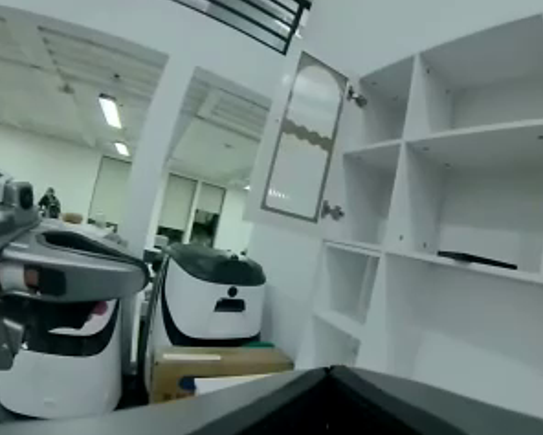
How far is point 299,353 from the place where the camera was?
0.968 meters

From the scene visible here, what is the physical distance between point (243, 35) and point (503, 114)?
2.226 meters

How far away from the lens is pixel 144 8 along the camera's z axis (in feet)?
6.321

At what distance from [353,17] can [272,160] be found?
154.0 centimetres

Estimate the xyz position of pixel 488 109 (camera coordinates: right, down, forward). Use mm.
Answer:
(701, -379, 719)

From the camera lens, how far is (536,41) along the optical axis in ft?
1.554

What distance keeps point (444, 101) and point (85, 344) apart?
5.711ft

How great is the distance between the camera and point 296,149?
2.996 feet

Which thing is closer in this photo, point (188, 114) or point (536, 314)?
point (536, 314)

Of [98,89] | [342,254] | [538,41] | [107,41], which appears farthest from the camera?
[98,89]

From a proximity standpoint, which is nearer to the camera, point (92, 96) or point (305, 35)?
point (305, 35)

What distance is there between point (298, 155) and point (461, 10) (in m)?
0.986

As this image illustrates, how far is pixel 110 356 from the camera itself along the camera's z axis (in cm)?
121.6

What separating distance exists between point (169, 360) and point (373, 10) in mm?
2185

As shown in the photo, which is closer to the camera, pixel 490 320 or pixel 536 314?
pixel 536 314

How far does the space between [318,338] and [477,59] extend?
1.092 meters

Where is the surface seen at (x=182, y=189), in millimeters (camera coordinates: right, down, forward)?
(-1978, -611, 6248)

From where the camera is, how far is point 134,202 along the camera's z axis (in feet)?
6.555

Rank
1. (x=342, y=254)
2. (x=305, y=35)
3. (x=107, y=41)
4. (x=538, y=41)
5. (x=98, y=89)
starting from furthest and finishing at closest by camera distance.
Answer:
(x=98, y=89), (x=305, y=35), (x=107, y=41), (x=342, y=254), (x=538, y=41)

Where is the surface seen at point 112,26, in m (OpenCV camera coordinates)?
(-1.267, -1.442, 1.855)

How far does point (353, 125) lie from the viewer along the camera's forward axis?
0.997 metres

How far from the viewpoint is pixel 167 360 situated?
1041 mm

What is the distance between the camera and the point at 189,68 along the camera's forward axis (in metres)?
2.096
